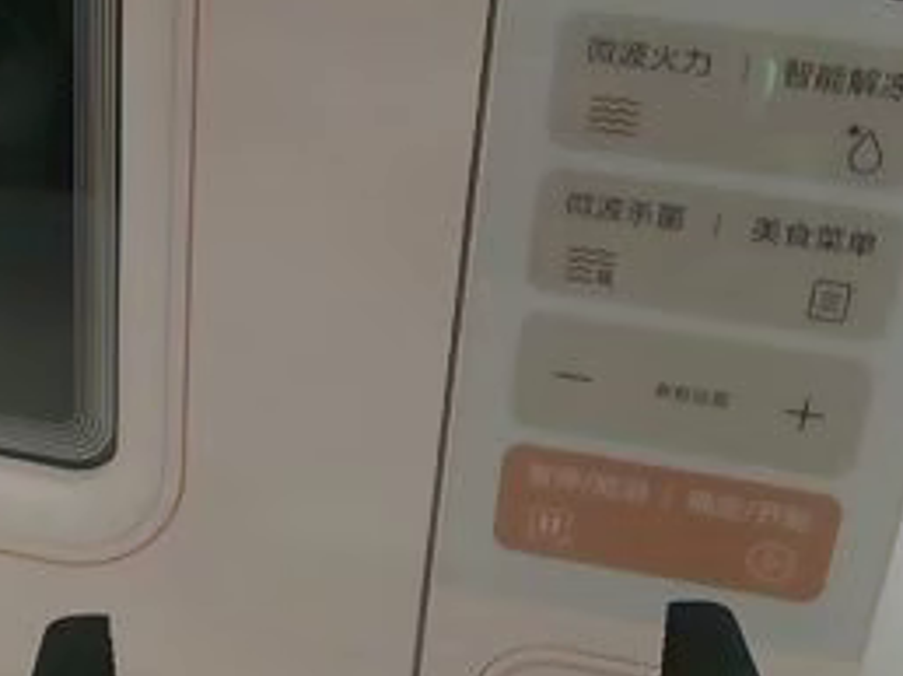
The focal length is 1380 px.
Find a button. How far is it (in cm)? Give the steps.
Pixel: (680, 394)
Endpoints: (516, 366), (861, 421)
Apparent span = √((861 - 516)² + (421 - 366)²) = 349 px
Actual span ≈ 6.0 cm
Distance from the camera = focal length × actual span / apparent span = 1380 × 6.0 / 349 = 23.7 cm
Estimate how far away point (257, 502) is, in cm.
27.0
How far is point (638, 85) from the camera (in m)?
0.223
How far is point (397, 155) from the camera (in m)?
0.237
